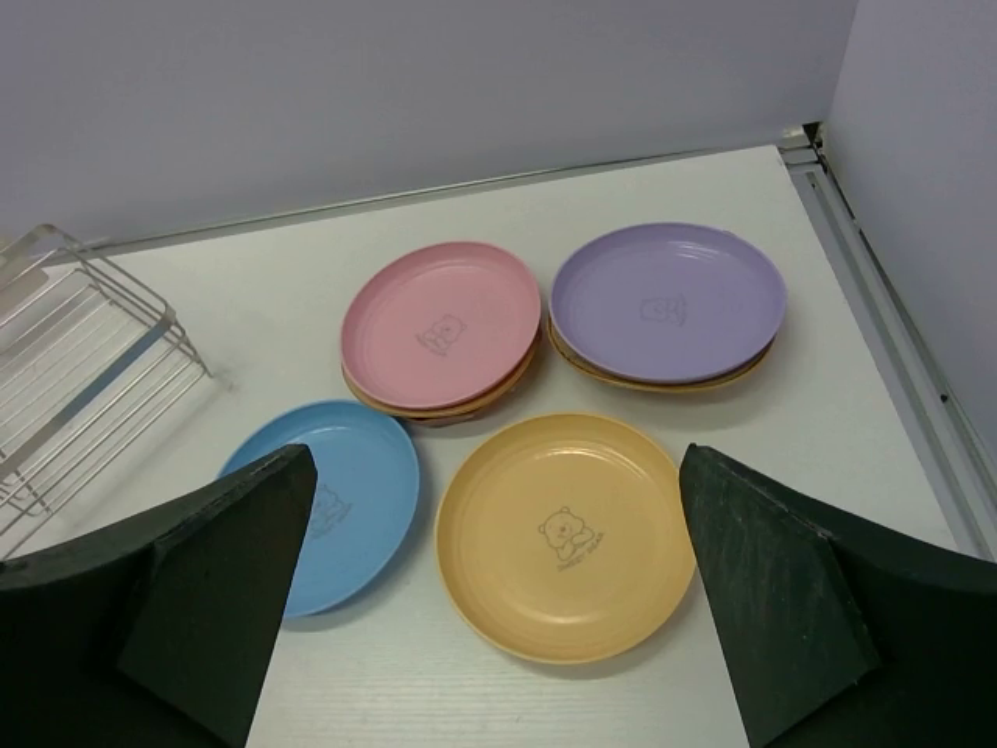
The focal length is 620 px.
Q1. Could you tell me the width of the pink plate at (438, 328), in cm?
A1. 19.4 centimetres

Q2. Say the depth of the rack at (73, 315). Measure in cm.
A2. 76.9 centimetres

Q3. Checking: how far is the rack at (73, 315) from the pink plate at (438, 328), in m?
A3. 0.507 metres

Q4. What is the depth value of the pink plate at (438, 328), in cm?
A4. 60.1 centimetres

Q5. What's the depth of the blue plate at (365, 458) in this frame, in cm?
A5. 55.2 centimetres

